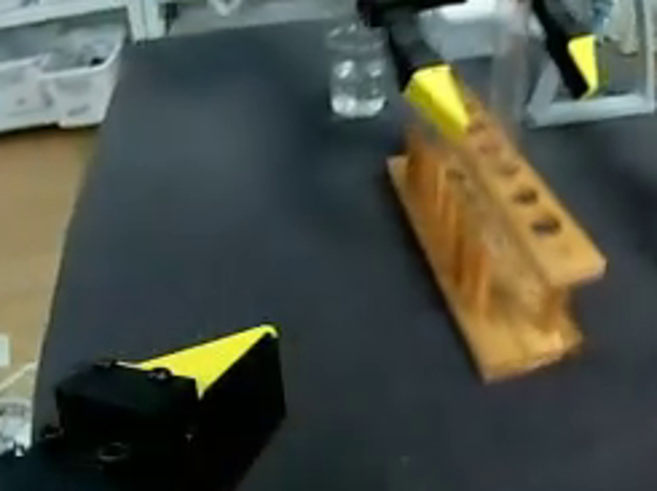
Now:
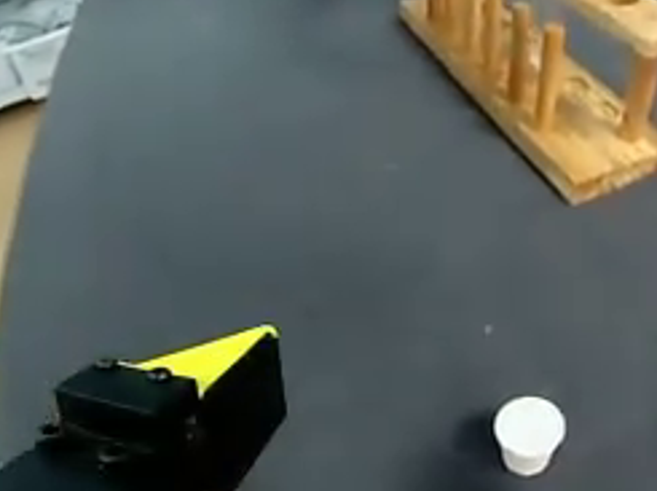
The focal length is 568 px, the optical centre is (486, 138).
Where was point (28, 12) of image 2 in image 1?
[65, 40]
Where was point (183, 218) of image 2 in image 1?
[186, 341]
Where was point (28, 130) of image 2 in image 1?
[51, 154]
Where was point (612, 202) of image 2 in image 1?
[520, 383]
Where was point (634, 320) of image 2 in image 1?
[507, 482]
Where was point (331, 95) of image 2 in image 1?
[315, 247]
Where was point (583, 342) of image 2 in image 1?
out of view
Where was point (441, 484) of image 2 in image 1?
out of view
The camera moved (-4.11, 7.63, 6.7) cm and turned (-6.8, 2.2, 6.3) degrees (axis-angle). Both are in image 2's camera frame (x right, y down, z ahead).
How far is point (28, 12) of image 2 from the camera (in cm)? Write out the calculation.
Match in image 1: (65, 40)
Lens distortion: too large to triangulate
Depth by eye ≈ 156.9 cm
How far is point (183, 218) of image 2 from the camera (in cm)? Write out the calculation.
Match in image 1: (186, 341)
Lens distortion: too large to triangulate
Depth by eye ≈ 26.1 cm
